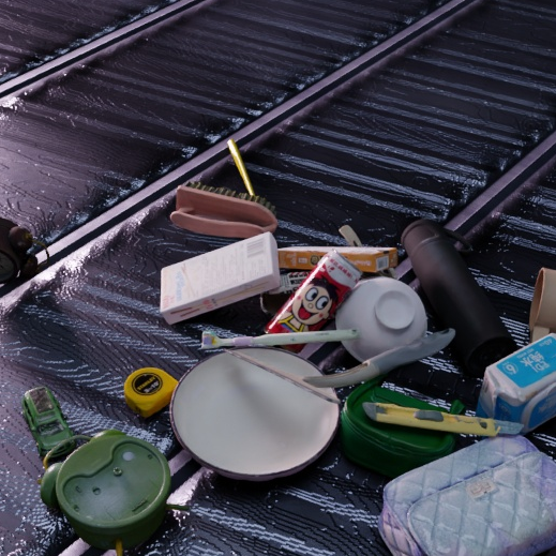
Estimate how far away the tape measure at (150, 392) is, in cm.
114.7
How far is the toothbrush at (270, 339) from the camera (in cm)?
116.9
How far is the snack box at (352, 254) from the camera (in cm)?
128.1
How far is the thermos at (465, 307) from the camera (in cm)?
127.3
